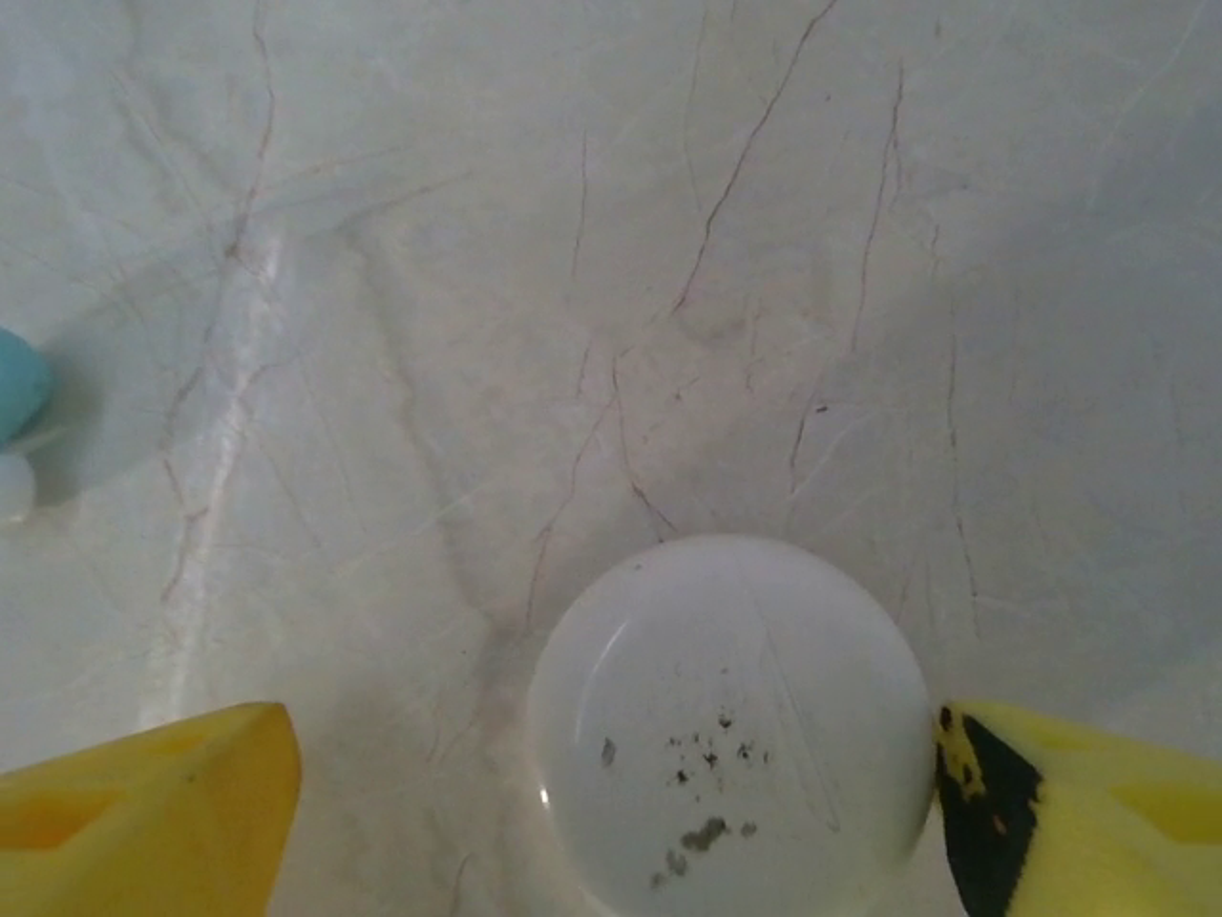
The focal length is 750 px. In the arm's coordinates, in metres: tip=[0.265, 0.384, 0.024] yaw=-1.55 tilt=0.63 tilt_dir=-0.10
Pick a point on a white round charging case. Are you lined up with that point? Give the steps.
White round charging case: at (730, 715)
Going straight down, the gripper lands at: (614, 744)
Error right in the picture ≈ 0.012 m
Error up in the picture ≈ 0.005 m
Picture right, in the arm's axes = (cos(yaw), sin(yaw)) = (cos(-1.55), sin(-1.55)) = (0.021, -1.000)
Picture up, in the arm's axes = (-sin(yaw), cos(yaw)) = (1.000, 0.021)
Move = error right · picture right + error up · picture up = 0.012 · (0.021, -1.000) + 0.005 · (1.000, 0.021) = (0.005, -0.012) m
Goal = tip + move = (0.265, 0.384) + (0.005, -0.012) = (0.270, 0.372) m
Distance to move = √(0.005² + (-0.012)²) = 0.013 m
Lined up (within 0.02 m)? 0.013 < 0.02, so yes
